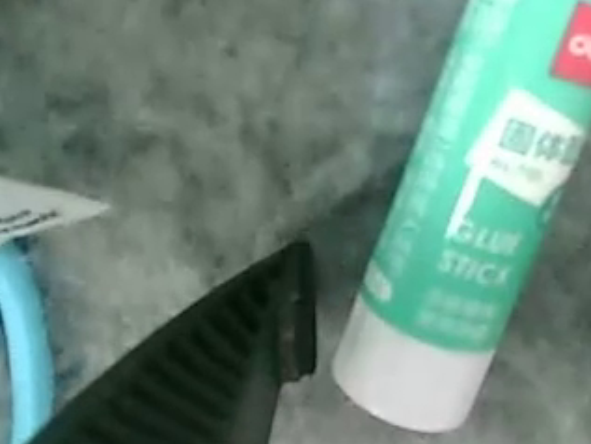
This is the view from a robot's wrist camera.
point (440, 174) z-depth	10 centimeters.
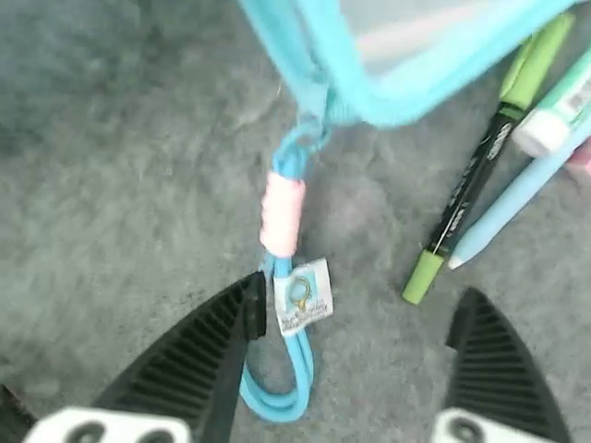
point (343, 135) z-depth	19 centimeters.
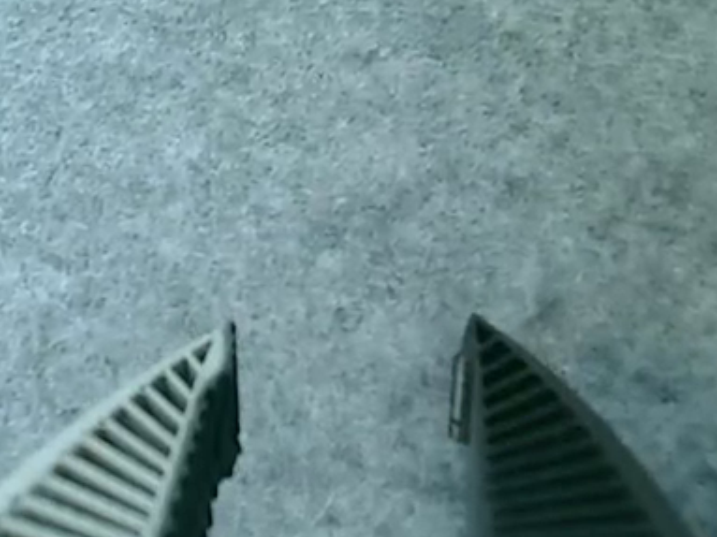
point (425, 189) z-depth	18 centimeters.
